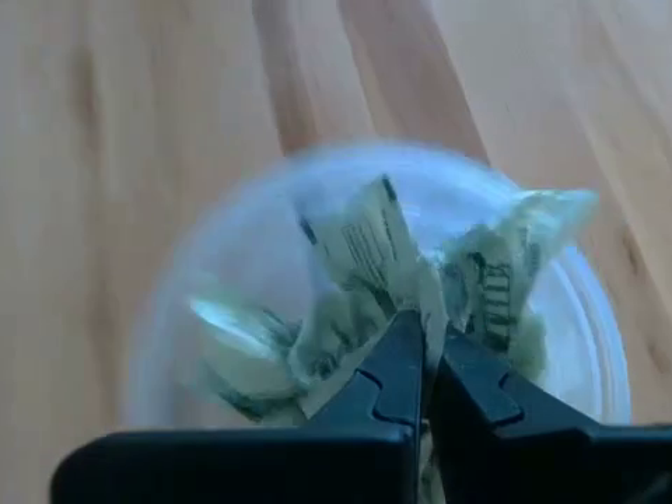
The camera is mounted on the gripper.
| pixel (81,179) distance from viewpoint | 23.9 cm |
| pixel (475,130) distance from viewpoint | 20.1 cm |
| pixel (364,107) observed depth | 21.7 cm |
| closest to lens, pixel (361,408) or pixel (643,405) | pixel (361,408) |
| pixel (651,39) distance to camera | 19.6 cm |
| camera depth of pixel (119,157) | 23.8 cm |
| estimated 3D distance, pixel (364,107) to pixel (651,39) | 13.7 cm |
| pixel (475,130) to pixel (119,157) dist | 17.5 cm |
